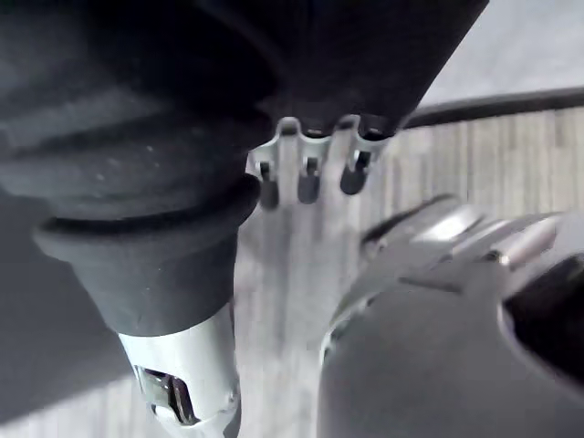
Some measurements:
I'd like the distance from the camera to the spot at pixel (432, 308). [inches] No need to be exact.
5 inches
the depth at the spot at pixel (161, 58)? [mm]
40 millimetres
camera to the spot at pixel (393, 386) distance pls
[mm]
102 millimetres
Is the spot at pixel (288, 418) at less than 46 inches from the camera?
Yep
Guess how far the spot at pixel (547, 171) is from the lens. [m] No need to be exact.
0.50 metres
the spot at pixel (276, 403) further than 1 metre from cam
Nope
